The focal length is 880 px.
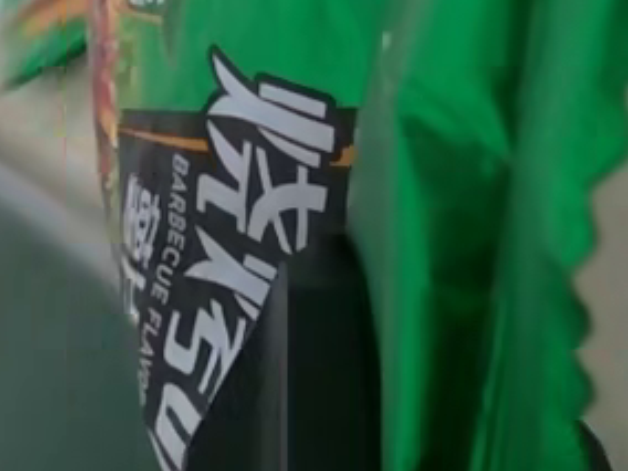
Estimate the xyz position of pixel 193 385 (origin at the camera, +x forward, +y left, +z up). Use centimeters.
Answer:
(12.0, 1.7, -2.1)

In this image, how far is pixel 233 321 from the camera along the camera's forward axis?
0.363 ft

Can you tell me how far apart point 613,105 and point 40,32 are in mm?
514

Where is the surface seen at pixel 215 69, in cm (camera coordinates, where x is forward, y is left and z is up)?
(11.1, 1.3, 2.1)

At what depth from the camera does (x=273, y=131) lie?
0.10m

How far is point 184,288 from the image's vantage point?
12.0 centimetres

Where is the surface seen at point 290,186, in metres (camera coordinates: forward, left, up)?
(0.101, 0.003, 0.006)

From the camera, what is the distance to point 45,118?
50.6 centimetres

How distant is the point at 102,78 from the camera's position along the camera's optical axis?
148 mm

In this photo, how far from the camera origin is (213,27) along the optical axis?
0.365ft

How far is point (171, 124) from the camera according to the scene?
12.0cm

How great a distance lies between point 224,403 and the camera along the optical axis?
7.4 cm

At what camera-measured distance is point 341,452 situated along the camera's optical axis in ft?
0.21
